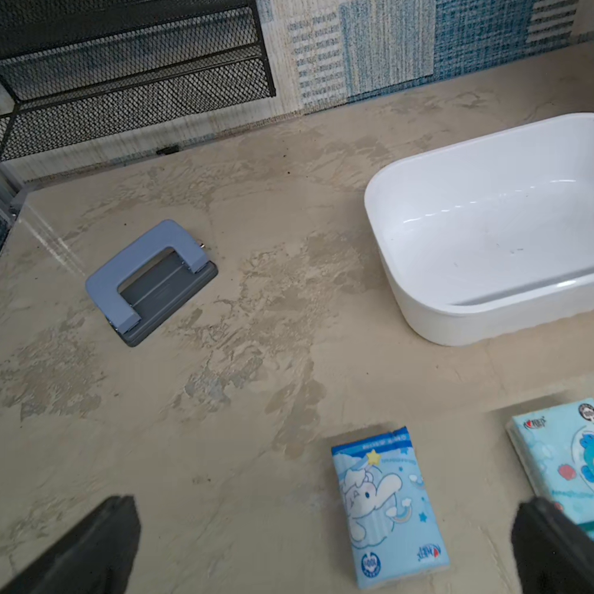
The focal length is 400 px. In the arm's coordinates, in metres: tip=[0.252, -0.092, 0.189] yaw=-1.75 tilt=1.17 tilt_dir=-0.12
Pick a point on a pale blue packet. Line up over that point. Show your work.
Pale blue packet: pixel (391, 521)
Where the gripper would land: (366, 585)
Offset right in the picture ≈ 0.017 m
Offset up in the picture ≈ 0.026 m
Picture right, in the arm's axes = (cos(yaw), sin(yaw)) = (cos(-1.75), sin(-1.75)) = (-0.178, -0.984)
Picture up, in the arm's axes = (-sin(yaw), cos(yaw)) = (0.984, -0.178)
Move = offset right × picture right + offset up × picture up = 0.017 × (-0.178, -0.984) + 0.026 × (0.984, -0.178) = (0.023, -0.021) m
Target = tip + move = (0.252, -0.092) + (0.023, -0.021) = (0.275, -0.113) m
Length of the move = √(0.023² + (-0.021)²) = 0.031 m
Lined up to begin with (within 0.02 m)? 0.031 ≥ 0.02, so no
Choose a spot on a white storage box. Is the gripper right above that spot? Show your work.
White storage box: pixel (537, 222)
Where the gripper would land: (366, 585)
Offset right in the picture ≈ 0.171 m
Offset up in the picture ≈ 0.255 m
Picture right, in the arm's axes = (cos(yaw), sin(yaw)) = (cos(-1.75), sin(-1.75)) = (-0.178, -0.984)
Picture up, in the arm's axes = (-sin(yaw), cos(yaw)) = (0.984, -0.178)
Move = offset right × picture right + offset up × picture up = 0.171 × (-0.178, -0.984) + 0.255 × (0.984, -0.178) = (0.220, -0.214) m
Target = tip + move = (0.252, -0.092) + (0.220, -0.214) = (0.472, -0.306) m
Length of the move = √(0.220² + (-0.214)²) = 0.307 m
Lined up (within 0.02 m)? 0.307 ≥ 0.02, so no
